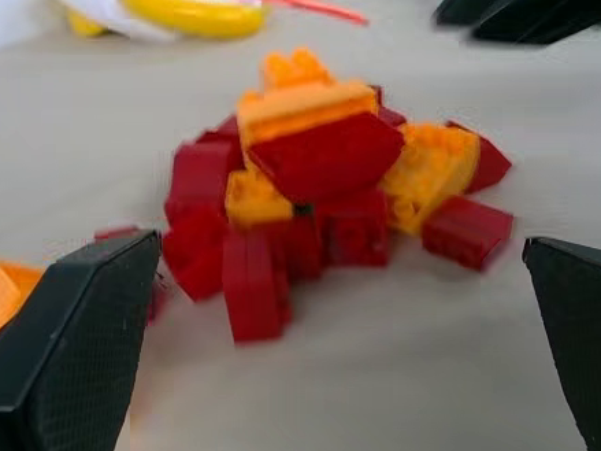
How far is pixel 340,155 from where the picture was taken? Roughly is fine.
About 24 cm.
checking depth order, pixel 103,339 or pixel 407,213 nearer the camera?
Pixel 103,339.
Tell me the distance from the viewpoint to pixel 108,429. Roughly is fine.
About 8 cm.
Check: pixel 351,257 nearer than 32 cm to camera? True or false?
True.
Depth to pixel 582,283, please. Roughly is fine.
About 8 cm.
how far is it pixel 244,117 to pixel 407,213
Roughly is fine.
About 9 cm.
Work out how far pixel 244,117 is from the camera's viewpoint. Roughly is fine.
About 26 cm.
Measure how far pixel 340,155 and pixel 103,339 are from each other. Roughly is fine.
About 17 cm.
